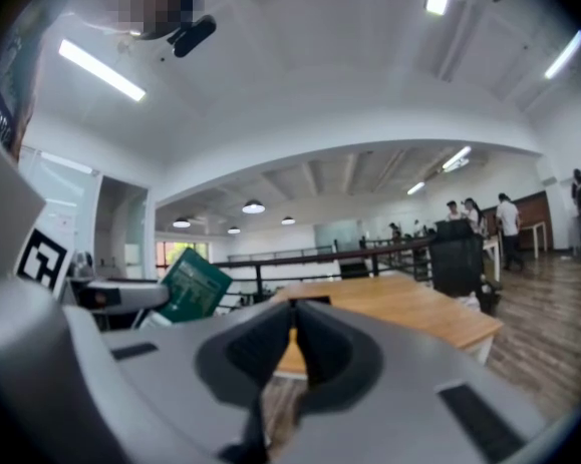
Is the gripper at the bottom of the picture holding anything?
No, nothing can be seen held between the gripper's dark fingers.
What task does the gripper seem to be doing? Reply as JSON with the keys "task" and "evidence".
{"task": "unclear", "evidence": "The gripper is pointed out across a large room and no object is seen being handled."}
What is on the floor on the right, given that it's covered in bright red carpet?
The floor on the right isn't red carpet; it is a brownish-grey, wood-look floor.
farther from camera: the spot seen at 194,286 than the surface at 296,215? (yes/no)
no
